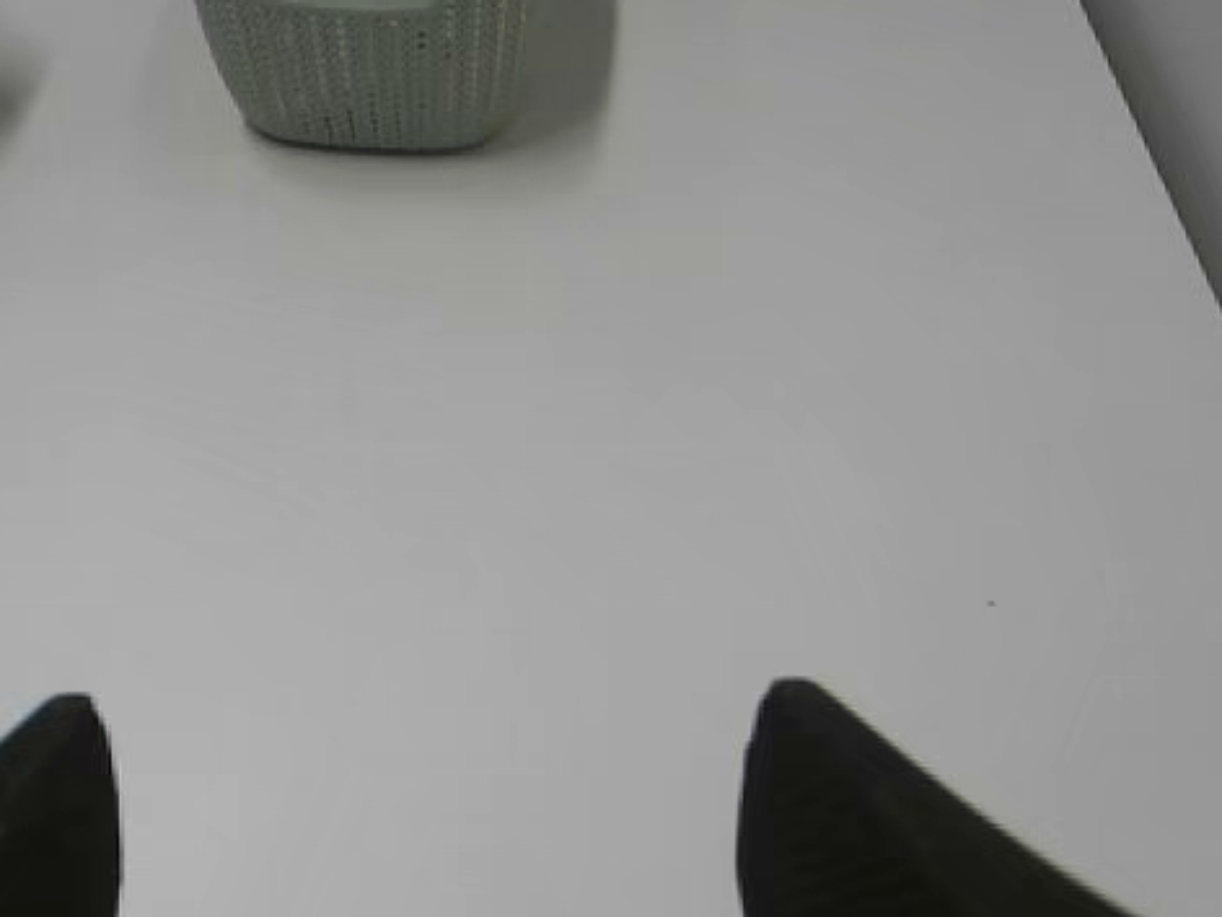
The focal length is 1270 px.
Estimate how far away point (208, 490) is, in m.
0.42
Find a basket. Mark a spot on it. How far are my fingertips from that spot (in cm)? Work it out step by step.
Where the fingertips would meet: at (435, 786), depth ≈ 12.1 cm
Basket: at (348, 47), depth ≈ 49.2 cm
Forward = object depth − fingertip depth = 49.2 − 12.1 = 37.1 cm
Right of the fingertips ≈ -3.7 cm
Down from the fingertips ≈ -20.7 cm
Distance = √(forward² + right² + down²) = √(37.1² + (-3.7)² + (-20.7)²) = 42.6 cm
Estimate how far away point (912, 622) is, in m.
0.39
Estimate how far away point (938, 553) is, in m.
0.40
